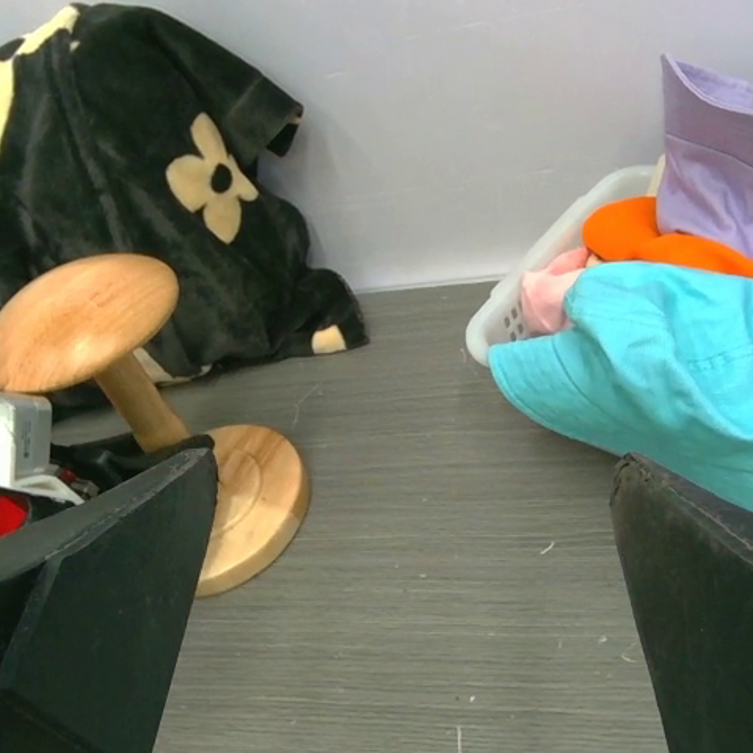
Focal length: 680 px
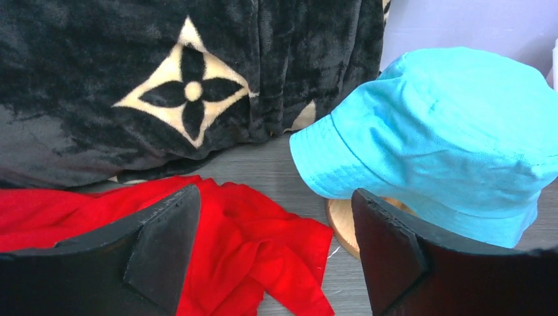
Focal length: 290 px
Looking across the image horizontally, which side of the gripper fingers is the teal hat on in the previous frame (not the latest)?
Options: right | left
right
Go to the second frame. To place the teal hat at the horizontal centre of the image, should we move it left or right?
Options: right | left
left
